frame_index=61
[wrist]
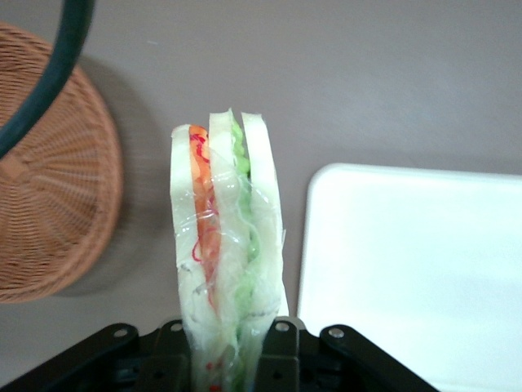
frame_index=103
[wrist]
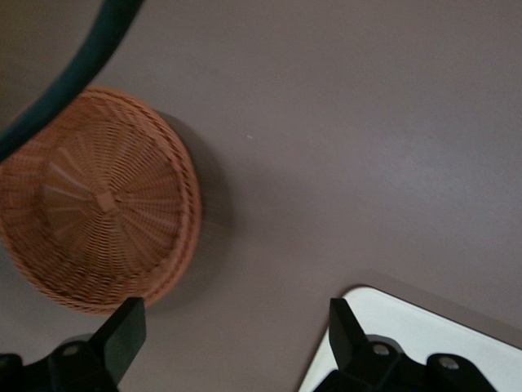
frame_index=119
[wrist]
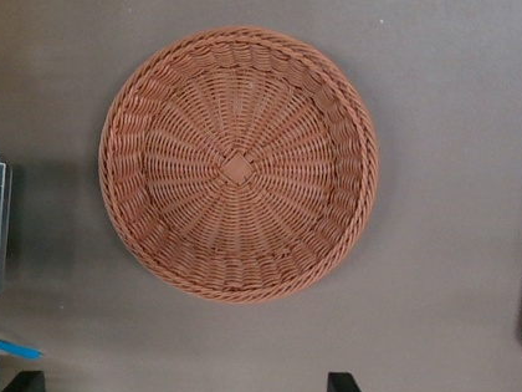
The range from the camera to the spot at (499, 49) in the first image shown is 322 mm.
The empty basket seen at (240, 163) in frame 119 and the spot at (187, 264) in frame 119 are 133 mm apart.
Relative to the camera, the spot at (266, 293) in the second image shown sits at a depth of 431 mm.
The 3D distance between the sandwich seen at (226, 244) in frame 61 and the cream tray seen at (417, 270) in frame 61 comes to 303 mm.
